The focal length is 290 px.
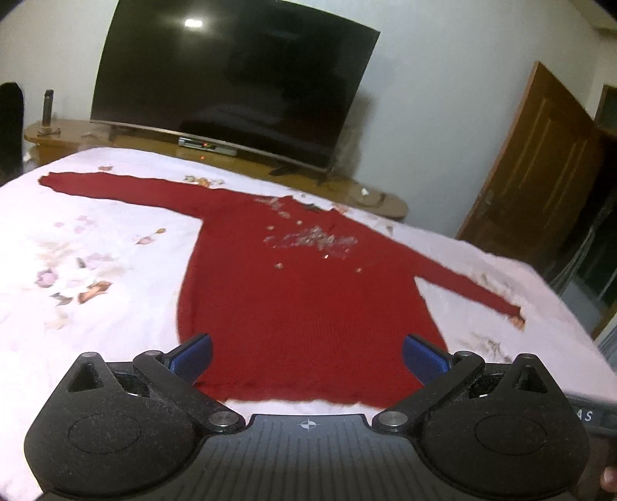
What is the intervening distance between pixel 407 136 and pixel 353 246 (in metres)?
1.062

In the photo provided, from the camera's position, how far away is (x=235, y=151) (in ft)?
3.702

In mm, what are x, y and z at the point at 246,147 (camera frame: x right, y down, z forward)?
(-285, -502, 1109)

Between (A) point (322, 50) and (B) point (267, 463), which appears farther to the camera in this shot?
(A) point (322, 50)

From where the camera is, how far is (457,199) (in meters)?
1.558

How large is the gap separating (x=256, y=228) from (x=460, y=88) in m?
1.424

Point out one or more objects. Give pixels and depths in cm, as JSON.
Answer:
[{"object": "black television", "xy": [231, 77], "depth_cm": 93.1}]

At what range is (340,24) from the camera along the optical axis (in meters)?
0.832

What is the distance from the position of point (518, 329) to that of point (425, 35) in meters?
1.410

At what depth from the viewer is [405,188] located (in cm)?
151.0

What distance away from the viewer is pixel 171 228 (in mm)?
436

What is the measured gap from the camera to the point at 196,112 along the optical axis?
99.5cm

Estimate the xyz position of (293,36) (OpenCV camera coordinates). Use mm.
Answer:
(-85, -897, 852)

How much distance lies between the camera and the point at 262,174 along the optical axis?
1083 millimetres

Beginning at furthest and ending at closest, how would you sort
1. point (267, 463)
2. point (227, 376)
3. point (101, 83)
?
point (101, 83), point (227, 376), point (267, 463)

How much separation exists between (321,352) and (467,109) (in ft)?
5.187

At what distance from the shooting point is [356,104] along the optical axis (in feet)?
4.106

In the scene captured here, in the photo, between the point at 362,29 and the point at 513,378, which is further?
the point at 362,29
